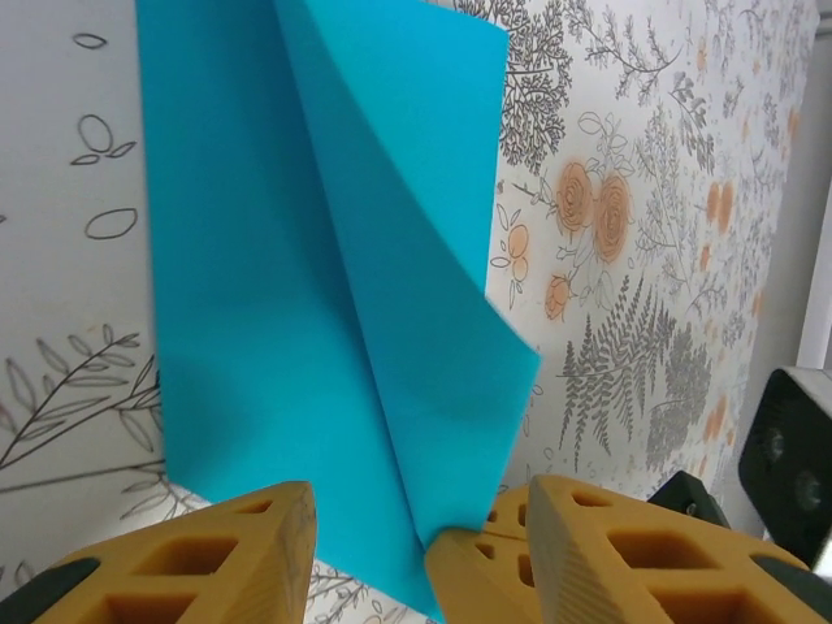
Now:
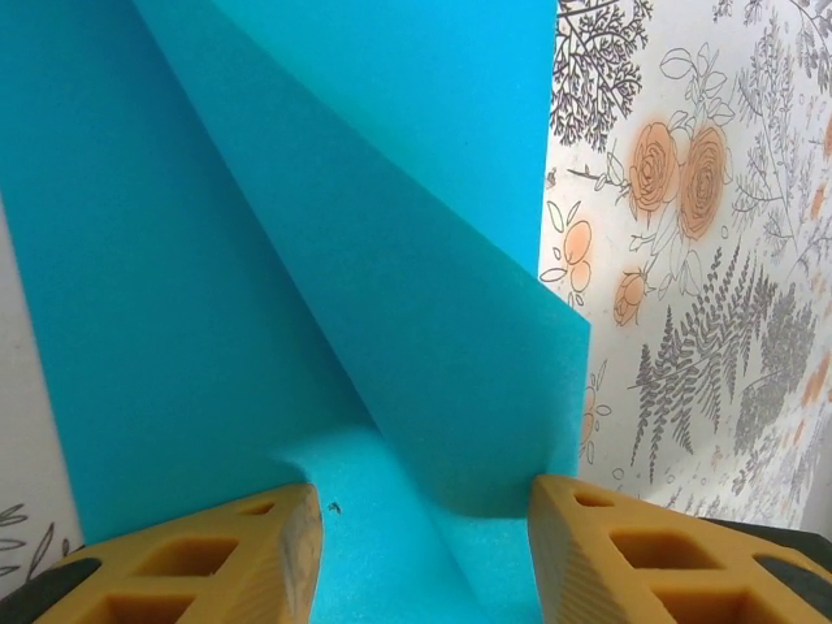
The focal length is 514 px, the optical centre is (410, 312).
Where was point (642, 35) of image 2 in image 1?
[565, 97]
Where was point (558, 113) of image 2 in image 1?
[506, 140]
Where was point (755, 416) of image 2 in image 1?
[663, 437]
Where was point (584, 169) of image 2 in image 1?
[523, 186]
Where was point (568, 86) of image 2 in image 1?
[513, 122]
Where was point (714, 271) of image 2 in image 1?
[623, 293]
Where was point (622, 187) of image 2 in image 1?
[551, 206]
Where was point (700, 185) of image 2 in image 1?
[610, 219]
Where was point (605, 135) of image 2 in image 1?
[538, 164]
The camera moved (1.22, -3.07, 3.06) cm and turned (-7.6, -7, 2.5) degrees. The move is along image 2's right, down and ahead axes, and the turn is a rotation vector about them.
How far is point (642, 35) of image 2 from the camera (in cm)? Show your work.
Same point in image 1: (565, 97)
Lens distortion: small
With the camera's turn undone = (565, 97) rotated by (7.6, 7, -2.5) degrees = (638, -10)
Disparity in y = -10 - 35 = -45 px
Pixels from centre = -10 - 312 = -322 px
Depth = (focal length · move down - pixels from centre · move ahead) / disparity = (514 · (-3.07) - (-322) · 3.06) / (-45) = (-1577.98 - (-985.32)) / (-45) = -592.66 / (-45) = 13.2 cm
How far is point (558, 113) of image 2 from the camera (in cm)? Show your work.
Same point in image 1: (506, 140)
Lens distortion: small
With the camera's turn undone = (506, 140) rotated by (7.6, 7, -2.5) degrees = (571, 47)
Disparity in y = 47 - 113 = -66 px
Pixels from centre = 47 - 312 = -265 px
Depth = (focal length · move down - pixels from centre · move ahead) / disparity = (514 · (-3.07) - (-265) · 3.06) / (-66) = (-1577.98 - (-810.9)) / (-66) = -767.08 / (-66) = 11.6 cm
